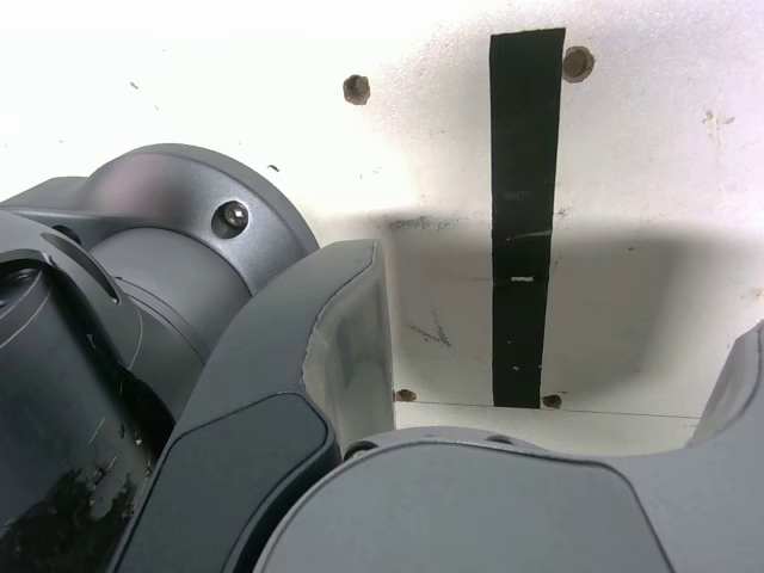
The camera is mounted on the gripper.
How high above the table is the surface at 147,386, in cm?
Approx. 8.0 centimetres
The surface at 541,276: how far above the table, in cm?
Approx. 0.0 centimetres
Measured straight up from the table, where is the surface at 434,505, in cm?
Approx. 11.8 centimetres
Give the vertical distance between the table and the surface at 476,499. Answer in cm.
Approx. 11.7 centimetres
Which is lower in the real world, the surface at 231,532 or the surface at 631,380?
The surface at 631,380
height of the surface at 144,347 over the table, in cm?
Approx. 7.3 centimetres
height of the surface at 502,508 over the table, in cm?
Approx. 11.8 centimetres
